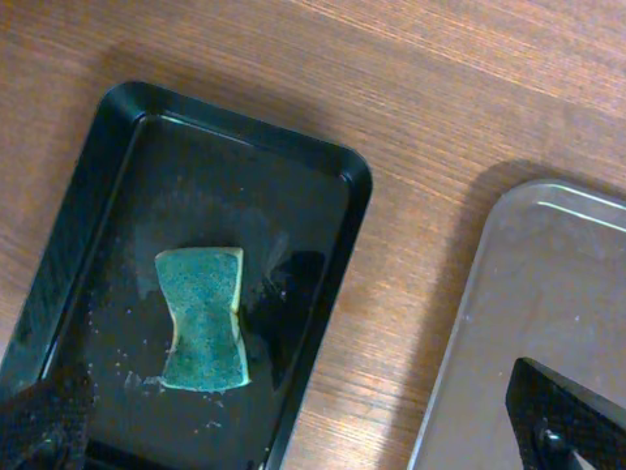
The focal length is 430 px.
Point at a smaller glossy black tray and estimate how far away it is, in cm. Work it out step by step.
Position in the image: (196, 176)
Edge pixels: (45, 250), (320, 341)
Apparent size = √((320 − 45)² + (341 − 250)²) = 290 px
Real size ≈ 19.3 cm
Depth = focal length × real size ÷ apparent size = 430 × 19.3 ÷ 290 = 28.6 cm
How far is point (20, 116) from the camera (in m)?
0.321
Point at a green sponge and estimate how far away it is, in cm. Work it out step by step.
Position in the image: (200, 272)
Edge pixels: (198, 249), (205, 391)
Apparent size = √((205 − 198)² + (391 − 249)²) = 142 px
Real size ≈ 9.2 cm
Depth = focal length × real size ÷ apparent size = 430 × 9.2 ÷ 142 = 27.9 cm
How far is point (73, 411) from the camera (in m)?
0.090
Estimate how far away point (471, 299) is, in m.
0.310
